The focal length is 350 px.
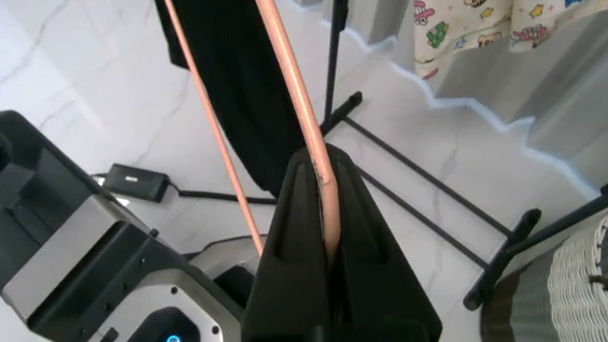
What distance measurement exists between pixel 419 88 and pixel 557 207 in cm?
62.2

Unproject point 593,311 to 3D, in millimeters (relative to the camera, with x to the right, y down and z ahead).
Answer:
(501, 243, 612)

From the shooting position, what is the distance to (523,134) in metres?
1.261

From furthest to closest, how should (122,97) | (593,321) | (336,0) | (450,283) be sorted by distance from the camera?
1. (122,97)
2. (450,283)
3. (336,0)
4. (593,321)

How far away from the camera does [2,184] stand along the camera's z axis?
0.396 meters

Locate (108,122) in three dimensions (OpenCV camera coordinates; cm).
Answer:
(-74.2, -18.6, 125.9)

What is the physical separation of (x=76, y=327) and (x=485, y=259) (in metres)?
1.089

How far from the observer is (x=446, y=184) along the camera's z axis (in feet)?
3.920

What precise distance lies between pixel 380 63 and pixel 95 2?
1.336 meters

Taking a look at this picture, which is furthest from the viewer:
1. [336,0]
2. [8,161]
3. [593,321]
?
[336,0]

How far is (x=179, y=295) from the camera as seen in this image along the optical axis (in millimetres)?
354

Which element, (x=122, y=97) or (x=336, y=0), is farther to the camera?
(x=122, y=97)

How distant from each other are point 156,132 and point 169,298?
102.1cm

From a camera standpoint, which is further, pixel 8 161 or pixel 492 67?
pixel 492 67

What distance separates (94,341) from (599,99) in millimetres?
1263

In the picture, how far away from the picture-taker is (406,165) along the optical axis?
4.025 feet

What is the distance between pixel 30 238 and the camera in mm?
378

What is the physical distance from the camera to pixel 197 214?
3.707 feet

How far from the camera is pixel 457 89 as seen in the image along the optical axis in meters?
1.293

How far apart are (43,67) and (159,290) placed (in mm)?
1483

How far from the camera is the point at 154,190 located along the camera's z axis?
1.127 m

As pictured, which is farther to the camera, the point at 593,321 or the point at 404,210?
the point at 404,210

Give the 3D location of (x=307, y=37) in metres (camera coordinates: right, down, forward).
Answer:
(0.013, -0.586, 1.493)
